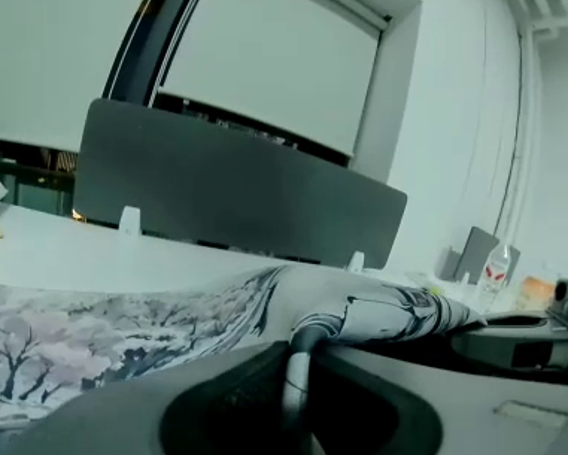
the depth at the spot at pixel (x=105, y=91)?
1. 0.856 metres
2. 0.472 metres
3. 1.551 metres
2. 0.472 metres

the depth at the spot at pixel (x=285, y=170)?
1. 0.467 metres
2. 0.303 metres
1. 0.467 metres

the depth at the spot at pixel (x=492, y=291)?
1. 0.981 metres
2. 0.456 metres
2. 0.456 metres

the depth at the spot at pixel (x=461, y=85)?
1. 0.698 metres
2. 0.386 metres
1. 0.698 metres

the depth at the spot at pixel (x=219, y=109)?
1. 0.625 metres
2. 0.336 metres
1. 0.625 metres

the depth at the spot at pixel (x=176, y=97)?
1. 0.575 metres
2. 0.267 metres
1. 0.575 metres

